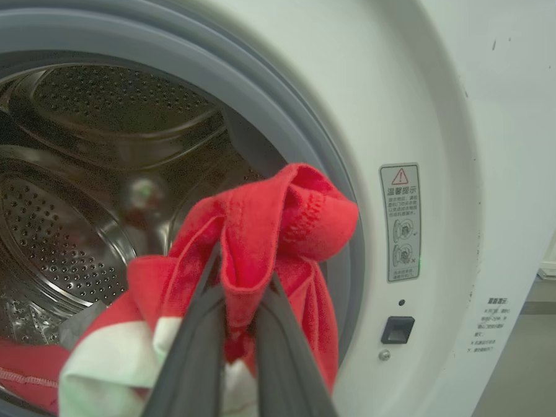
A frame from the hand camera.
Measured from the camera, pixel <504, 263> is 8.4 inches away.
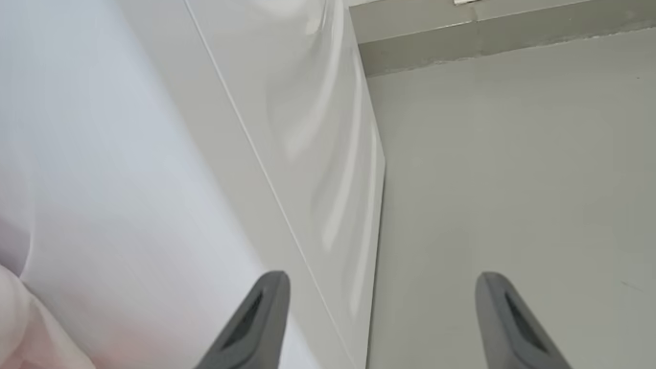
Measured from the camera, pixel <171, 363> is 14.2 inches away.
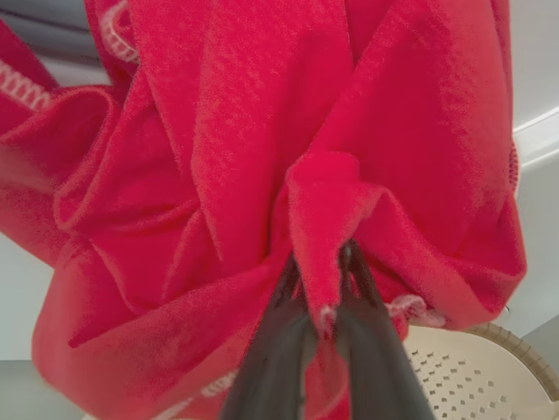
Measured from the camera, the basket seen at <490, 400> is 9.4 inches away.
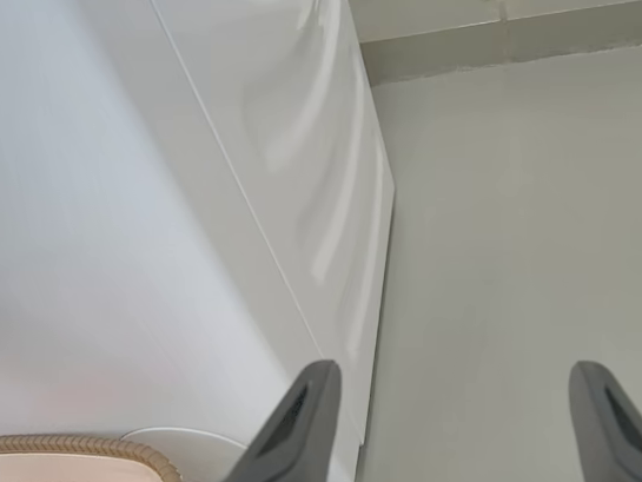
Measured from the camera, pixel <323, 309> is 16.9 inches away.
